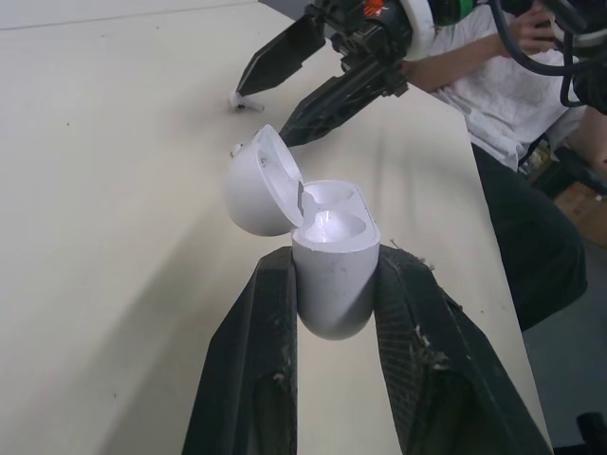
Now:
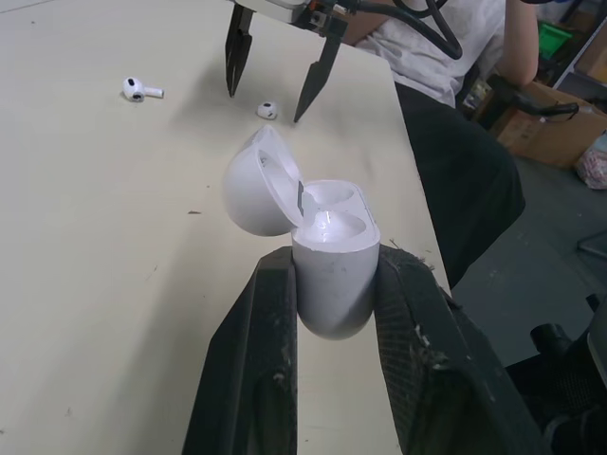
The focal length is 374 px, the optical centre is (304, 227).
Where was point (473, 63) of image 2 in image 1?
[543, 132]
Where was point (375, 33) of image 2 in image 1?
[446, 88]
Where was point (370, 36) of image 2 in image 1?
[441, 90]
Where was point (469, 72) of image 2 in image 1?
[537, 140]
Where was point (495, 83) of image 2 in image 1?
[563, 156]
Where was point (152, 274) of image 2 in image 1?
hidden
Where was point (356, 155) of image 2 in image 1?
[438, 205]
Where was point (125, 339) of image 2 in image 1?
hidden
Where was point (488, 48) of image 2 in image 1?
[562, 120]
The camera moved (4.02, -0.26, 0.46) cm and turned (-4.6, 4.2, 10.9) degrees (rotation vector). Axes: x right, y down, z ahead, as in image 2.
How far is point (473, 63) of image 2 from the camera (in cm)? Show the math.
Same point in image 1: (543, 132)
Lens distortion: small
With the camera's turn undone = (543, 132) rotated by (4.6, -4.2, -10.9) degrees = (488, 63)
Disparity in x = 488 − 473 = 15 px
Pixels from centre = 488 − 304 = 184 px
Depth = (focal length × move right − pixels from centre × move ahead) ÷ disparity = (374 × 4.02 − 184 × 0.46) ÷ 15 = (1503.48 − 84.64) ÷ 15 = 1418.84 ÷ 15 = 94.6 cm
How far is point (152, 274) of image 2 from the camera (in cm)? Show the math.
Same point in image 1: hidden, so can't triangulate
Depth by eye ≈ 17.7 cm
